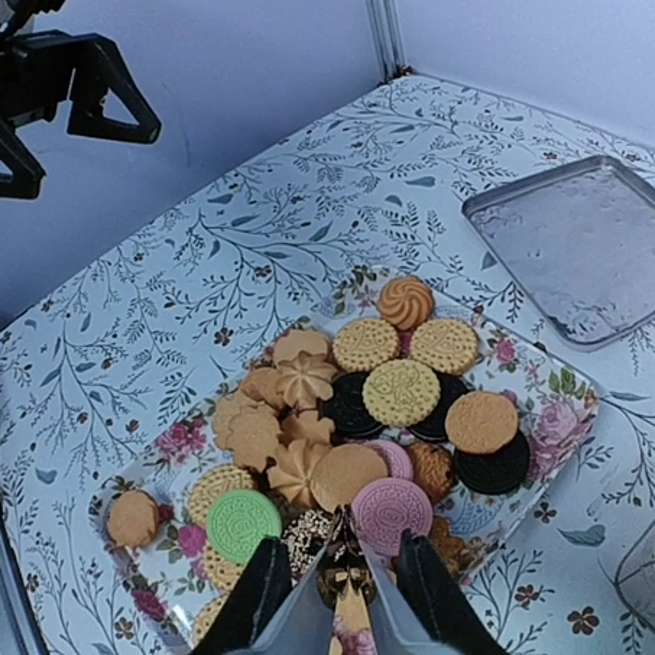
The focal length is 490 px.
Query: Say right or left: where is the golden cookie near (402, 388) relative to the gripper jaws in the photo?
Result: Right.
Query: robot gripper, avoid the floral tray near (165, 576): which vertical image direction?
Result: Up.
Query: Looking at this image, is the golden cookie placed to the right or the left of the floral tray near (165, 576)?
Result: Right.
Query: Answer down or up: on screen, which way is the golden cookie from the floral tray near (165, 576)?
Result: Up.
